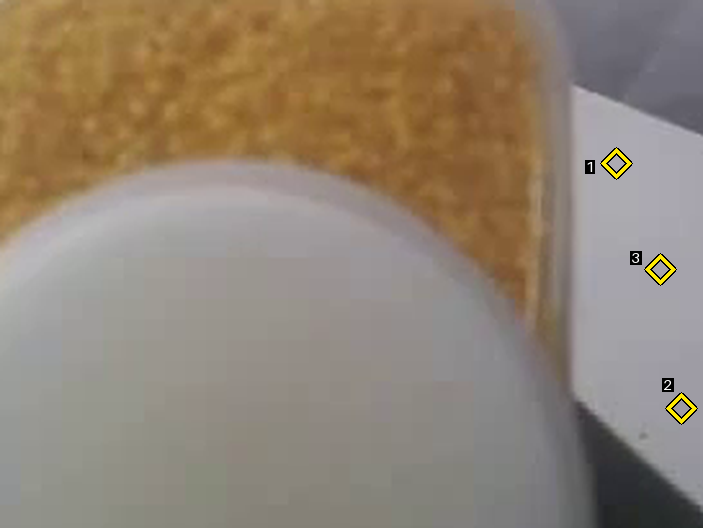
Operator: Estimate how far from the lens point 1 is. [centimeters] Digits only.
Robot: 69.5
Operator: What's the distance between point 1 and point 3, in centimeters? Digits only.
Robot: 6.6
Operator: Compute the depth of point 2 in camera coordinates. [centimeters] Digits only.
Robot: 62.2
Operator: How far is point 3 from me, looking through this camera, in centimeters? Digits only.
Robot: 66.3
